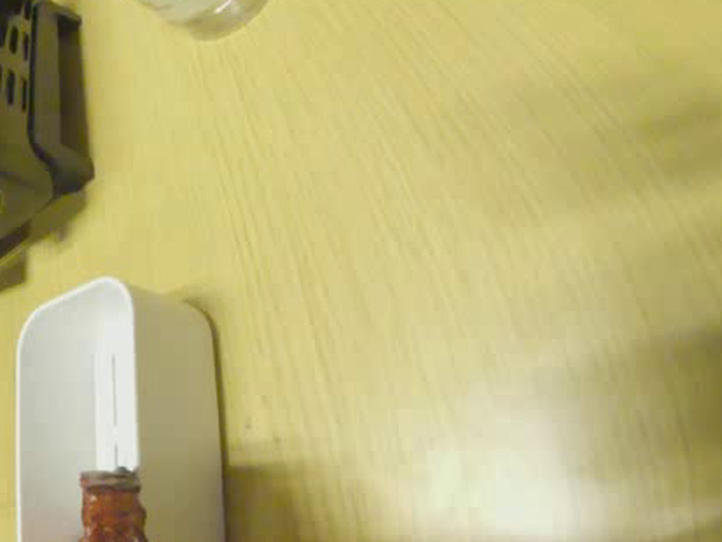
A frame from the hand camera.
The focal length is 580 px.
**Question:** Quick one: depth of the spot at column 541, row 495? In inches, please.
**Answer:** roughly 5.9 inches

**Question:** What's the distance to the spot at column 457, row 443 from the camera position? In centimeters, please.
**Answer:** roughly 16.9 centimeters

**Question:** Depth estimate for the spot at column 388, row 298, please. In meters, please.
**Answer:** roughly 0.197 meters

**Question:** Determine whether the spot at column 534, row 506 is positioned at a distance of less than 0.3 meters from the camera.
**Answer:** yes

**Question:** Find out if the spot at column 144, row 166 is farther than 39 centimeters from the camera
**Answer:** no

